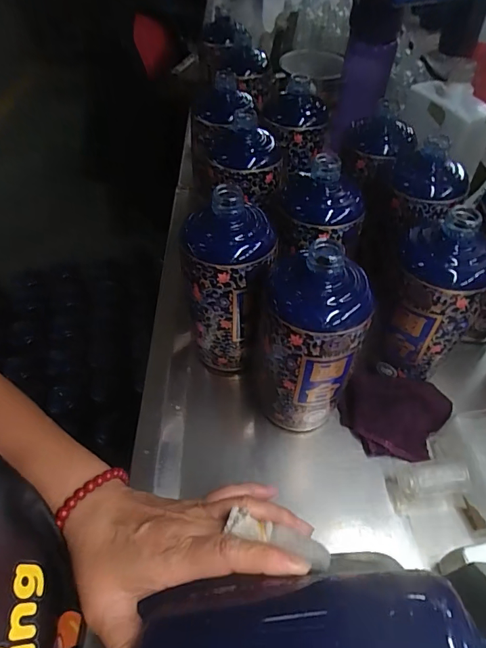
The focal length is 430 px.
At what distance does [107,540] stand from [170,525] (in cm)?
4.0

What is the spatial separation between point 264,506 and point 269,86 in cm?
55.2

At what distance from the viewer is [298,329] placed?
0.981ft

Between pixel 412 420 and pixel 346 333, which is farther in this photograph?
pixel 412 420

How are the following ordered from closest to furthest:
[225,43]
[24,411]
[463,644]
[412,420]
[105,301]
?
[463,644] < [24,411] < [412,420] < [225,43] < [105,301]

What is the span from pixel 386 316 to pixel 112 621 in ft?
0.96

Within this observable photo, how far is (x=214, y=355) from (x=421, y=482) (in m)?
0.21

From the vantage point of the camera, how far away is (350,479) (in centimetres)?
39.1

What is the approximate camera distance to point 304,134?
505 millimetres

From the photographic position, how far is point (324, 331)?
30.0 centimetres

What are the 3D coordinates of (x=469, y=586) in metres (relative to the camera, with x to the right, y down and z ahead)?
(0.129, 0.150, 0.247)

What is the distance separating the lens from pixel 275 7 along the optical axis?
1141 mm

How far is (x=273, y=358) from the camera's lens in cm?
33.8

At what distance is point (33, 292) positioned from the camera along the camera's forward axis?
1181mm

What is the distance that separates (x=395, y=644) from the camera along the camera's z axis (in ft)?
0.69

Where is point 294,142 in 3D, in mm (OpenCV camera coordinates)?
(61, -213, 509)

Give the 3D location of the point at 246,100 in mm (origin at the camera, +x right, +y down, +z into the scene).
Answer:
(4, -269, 522)

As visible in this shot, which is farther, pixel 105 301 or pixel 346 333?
pixel 105 301

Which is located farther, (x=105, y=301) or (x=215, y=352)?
(x=105, y=301)

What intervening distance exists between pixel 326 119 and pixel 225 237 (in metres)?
0.26

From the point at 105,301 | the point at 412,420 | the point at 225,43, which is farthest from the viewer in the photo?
the point at 105,301

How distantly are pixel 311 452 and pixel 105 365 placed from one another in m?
0.69

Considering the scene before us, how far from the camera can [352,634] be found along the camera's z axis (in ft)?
0.71
